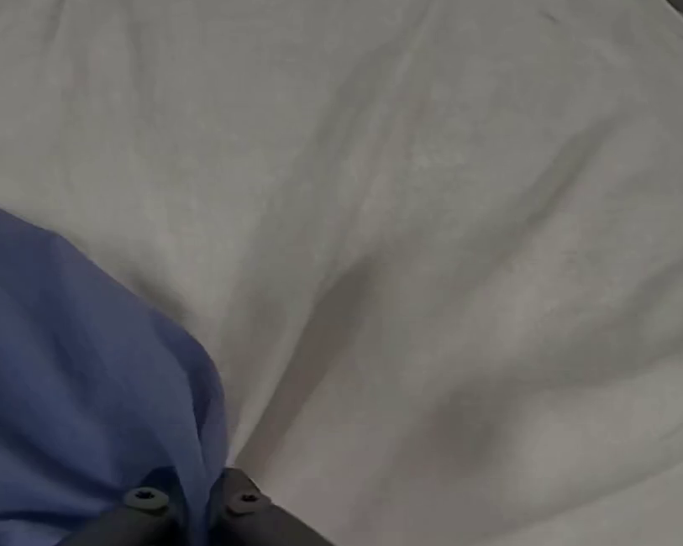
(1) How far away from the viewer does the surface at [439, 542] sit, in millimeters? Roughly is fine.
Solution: about 148 mm
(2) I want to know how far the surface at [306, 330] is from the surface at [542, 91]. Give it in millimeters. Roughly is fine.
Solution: about 255 mm
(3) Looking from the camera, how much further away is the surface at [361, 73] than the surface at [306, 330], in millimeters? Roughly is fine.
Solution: about 105 mm
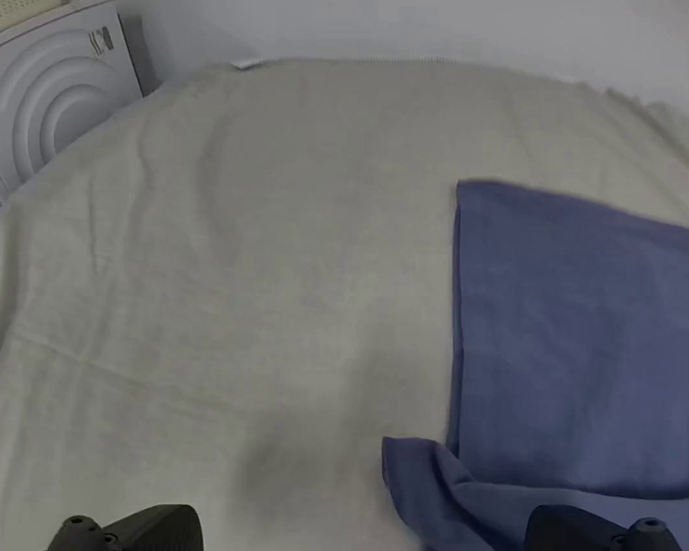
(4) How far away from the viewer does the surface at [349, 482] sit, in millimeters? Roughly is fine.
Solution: about 147 mm
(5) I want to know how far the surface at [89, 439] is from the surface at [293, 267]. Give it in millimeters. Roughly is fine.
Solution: about 171 mm
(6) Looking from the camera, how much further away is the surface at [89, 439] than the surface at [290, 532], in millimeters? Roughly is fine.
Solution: about 35 mm
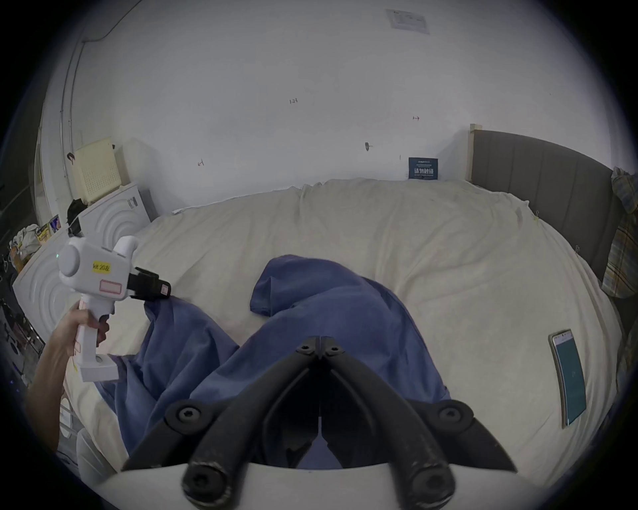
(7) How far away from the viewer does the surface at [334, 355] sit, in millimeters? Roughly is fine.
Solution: about 85 mm
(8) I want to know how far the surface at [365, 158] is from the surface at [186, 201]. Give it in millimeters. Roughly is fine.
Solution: about 1207 mm
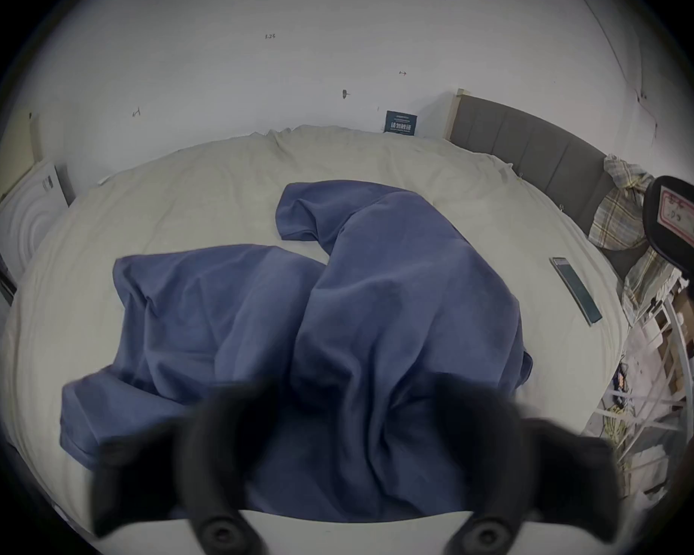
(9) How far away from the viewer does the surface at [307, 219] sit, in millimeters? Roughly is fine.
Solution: about 258 mm
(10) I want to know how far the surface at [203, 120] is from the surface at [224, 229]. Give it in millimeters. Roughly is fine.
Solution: about 849 mm
